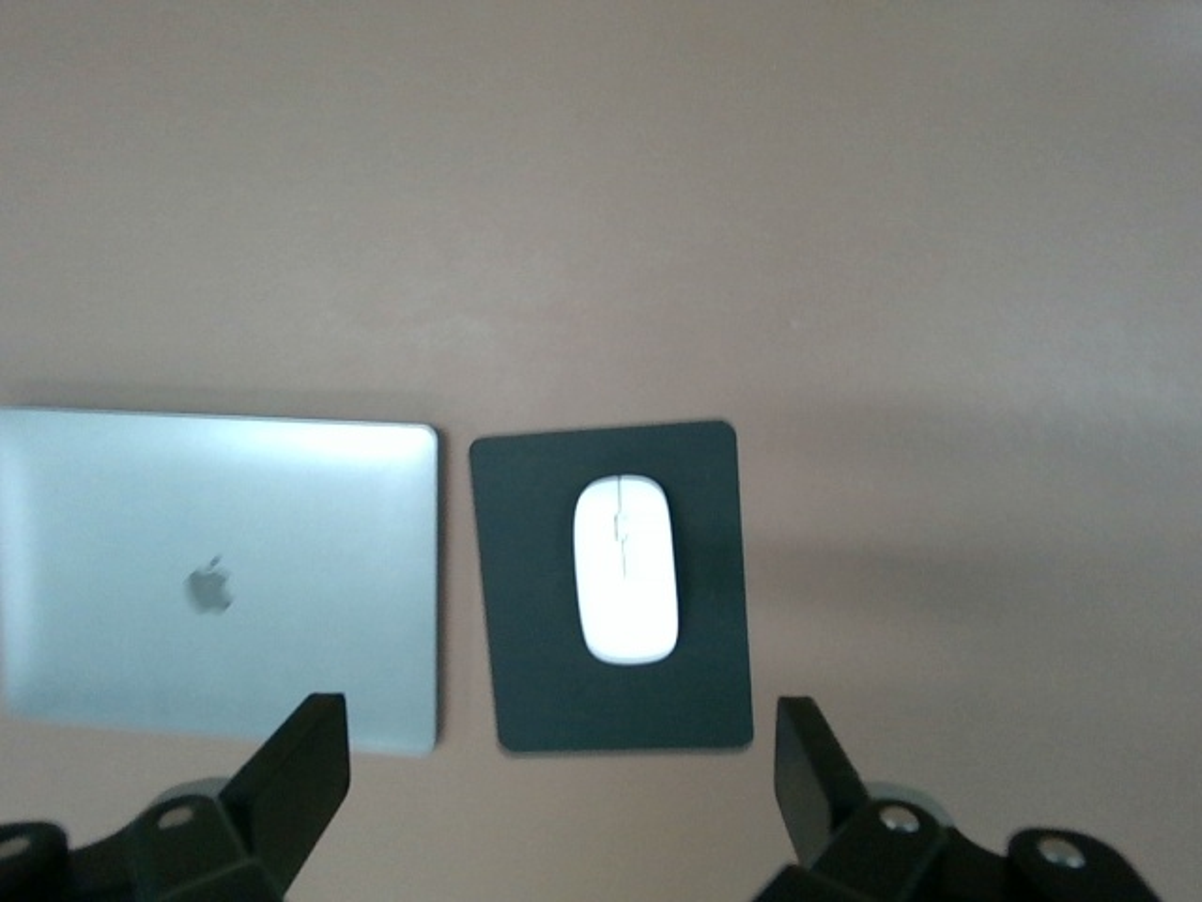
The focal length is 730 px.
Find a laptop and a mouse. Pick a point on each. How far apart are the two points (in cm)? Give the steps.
Laptop: pixel (207, 572), depth: about 46.5 cm
Mouse: pixel (624, 521), depth: about 42.7 cm
Gap across the image: about 27.0 cm
Depth gap = 46.5 - 42.7 = 3.8 cm
Straight-line distance = sqrt(gap across the image^2 + depth gap^2) = sqrt(27.0^2 + 3.8^2) = 27.3 cm
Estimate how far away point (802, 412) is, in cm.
42.7
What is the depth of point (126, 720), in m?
0.484
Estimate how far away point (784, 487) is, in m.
0.433
